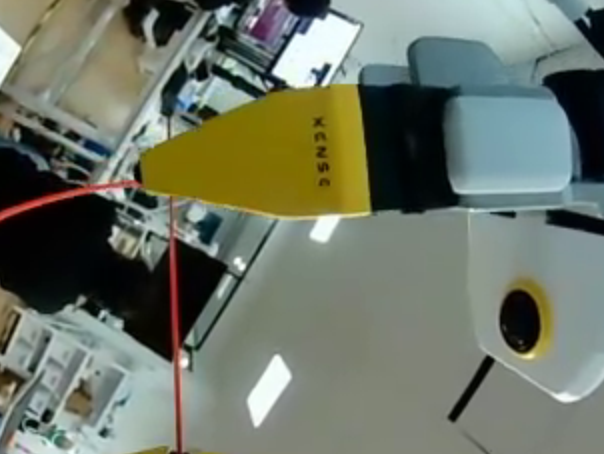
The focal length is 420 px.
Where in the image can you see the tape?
(175, 361)

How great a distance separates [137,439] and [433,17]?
211.23 inches

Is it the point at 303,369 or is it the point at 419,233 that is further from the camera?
the point at 303,369

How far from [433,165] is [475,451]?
1917 millimetres

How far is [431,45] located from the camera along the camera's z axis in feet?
0.323

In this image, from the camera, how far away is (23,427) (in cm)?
373.9

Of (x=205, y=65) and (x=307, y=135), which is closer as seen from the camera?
(x=307, y=135)

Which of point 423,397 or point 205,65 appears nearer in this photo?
point 205,65

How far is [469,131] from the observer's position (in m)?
0.084

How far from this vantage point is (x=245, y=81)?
10.573ft

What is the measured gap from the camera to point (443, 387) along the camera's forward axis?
2005 mm

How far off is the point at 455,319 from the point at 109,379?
3.731m

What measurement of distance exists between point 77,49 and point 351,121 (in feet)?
8.830

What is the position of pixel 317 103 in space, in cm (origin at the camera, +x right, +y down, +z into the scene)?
(0.4, -2.5, 8.4)

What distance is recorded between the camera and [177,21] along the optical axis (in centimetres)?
280.6

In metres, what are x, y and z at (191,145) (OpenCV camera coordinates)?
(-0.023, -0.018, 0.089)

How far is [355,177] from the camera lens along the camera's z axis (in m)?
0.086

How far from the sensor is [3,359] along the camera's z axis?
2566mm
